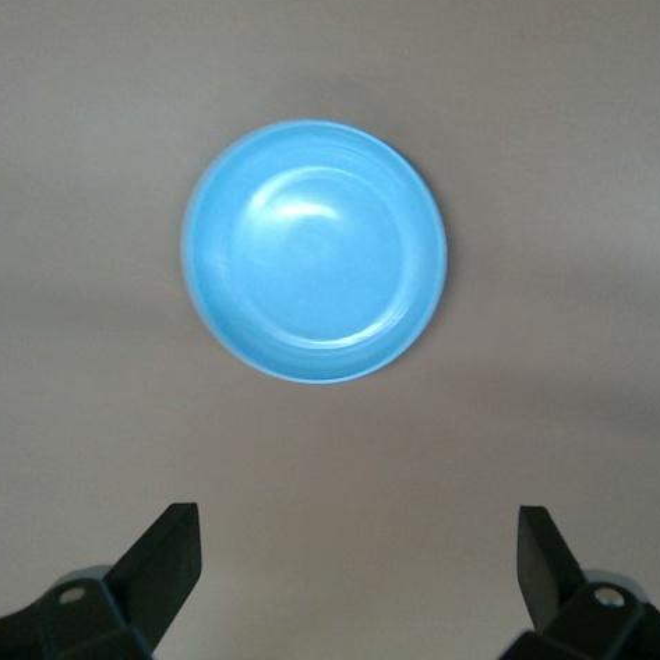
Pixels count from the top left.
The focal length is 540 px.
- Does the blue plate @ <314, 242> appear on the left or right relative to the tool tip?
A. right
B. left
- B
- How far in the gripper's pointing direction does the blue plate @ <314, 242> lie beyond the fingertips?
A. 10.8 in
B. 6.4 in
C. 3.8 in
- A
